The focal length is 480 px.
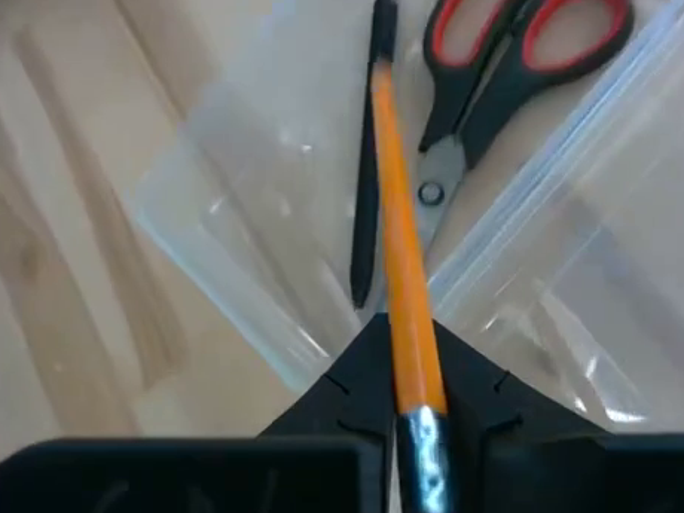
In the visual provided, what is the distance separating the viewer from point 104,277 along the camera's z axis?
0.840ft

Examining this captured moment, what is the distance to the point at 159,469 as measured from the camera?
34mm

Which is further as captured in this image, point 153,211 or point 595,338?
point 153,211

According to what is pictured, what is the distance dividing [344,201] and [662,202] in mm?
127

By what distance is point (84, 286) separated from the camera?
0.260 m

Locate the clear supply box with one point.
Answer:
(265, 214)

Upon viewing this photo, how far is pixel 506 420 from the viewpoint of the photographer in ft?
0.201

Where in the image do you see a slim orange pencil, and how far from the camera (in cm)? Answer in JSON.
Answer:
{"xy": [397, 201], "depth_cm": 11.8}

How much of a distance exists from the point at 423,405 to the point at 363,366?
0.012 meters

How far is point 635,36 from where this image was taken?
18.7cm

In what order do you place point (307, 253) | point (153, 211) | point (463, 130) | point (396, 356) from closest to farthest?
point (396, 356) < point (463, 130) < point (307, 253) < point (153, 211)

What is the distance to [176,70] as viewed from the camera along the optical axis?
260mm

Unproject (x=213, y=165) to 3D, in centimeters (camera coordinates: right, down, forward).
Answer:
(-6.3, -4.5, 24.4)

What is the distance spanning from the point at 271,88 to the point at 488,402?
0.209m

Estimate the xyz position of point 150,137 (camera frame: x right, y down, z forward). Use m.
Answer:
(-0.100, -0.062, 0.259)

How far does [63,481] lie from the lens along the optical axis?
0.113ft

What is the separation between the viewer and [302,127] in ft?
0.757

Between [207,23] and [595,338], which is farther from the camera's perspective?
[207,23]

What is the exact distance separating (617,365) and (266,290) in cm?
14.7
